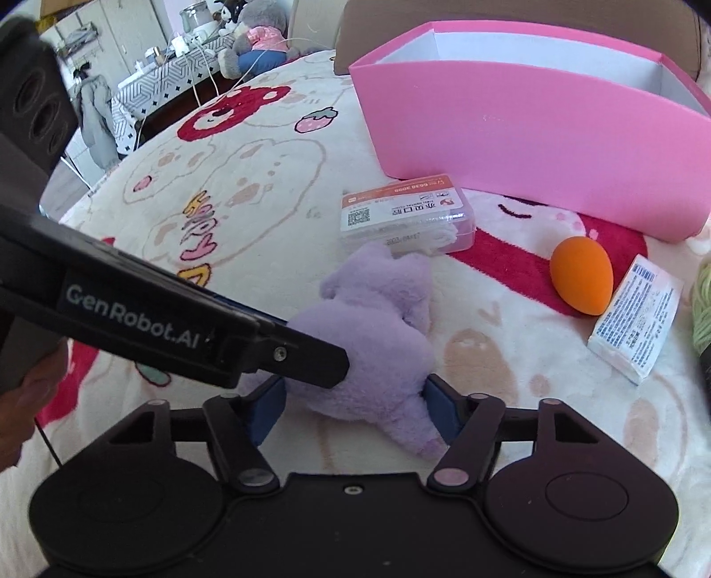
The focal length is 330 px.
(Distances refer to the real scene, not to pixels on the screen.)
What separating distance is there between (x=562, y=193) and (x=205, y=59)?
126.7 centimetres

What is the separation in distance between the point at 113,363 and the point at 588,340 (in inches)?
13.42

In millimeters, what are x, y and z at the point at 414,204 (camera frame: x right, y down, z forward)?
(40, -66, 203)

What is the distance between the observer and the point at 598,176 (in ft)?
0.55

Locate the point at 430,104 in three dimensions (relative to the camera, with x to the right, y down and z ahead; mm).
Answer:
(55, -143, 197)

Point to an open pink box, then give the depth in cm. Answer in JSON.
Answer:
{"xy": [533, 134], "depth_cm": 17.3}

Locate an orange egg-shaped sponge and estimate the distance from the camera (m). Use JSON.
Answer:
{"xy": [582, 276], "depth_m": 0.150}

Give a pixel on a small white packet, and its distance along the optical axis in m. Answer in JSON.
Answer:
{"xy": [636, 320], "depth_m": 0.129}

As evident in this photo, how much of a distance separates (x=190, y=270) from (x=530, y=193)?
285 millimetres

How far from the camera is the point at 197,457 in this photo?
0.485ft

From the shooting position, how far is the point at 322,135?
371mm

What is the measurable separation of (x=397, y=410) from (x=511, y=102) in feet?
0.64

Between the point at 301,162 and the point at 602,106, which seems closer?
the point at 602,106

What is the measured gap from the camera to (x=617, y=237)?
0.18 metres

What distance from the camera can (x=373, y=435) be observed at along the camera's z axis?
0.15 meters

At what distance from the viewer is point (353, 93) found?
0.44 meters

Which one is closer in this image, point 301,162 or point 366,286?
point 366,286

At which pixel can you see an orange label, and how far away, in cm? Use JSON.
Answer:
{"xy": [407, 214], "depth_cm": 19.8}

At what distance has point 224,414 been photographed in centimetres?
8.2

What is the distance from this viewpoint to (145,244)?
0.32m

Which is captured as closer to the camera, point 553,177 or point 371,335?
point 371,335
